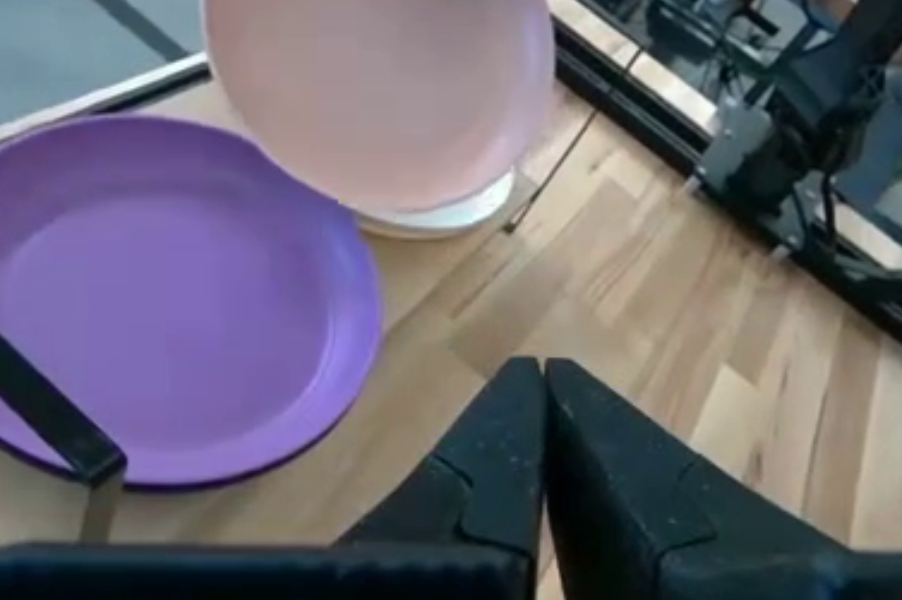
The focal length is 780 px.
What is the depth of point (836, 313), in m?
0.736
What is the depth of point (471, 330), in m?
0.523
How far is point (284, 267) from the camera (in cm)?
41.9
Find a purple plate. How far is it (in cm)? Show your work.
Position in the image: (171, 274)
Edge pixels: (39, 132), (319, 435)
Apparent span = √((319 - 39)² + (435 - 132)²) = 413 px
Physical span ≈ 19.5 cm
Distance = focal length × physical span / apparent span = 780 × 19.5 / 413 = 36.8 cm
